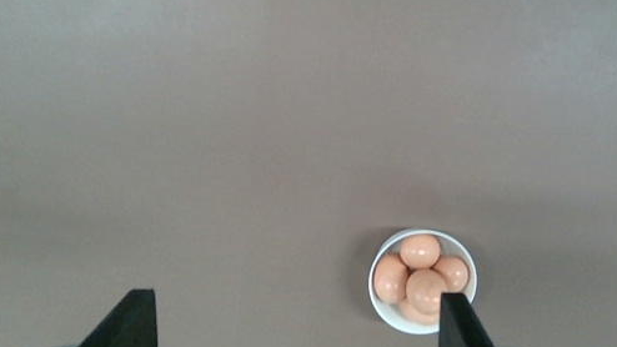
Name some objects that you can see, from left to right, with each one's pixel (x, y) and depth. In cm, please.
- brown egg: [390, 273], 52.3 cm
- white bowl: [391, 315], 53.1 cm
- brown egg: [406, 307], 52.2 cm
- brown egg: [416, 251], 51.8 cm
- brown egg: [452, 270], 52.5 cm

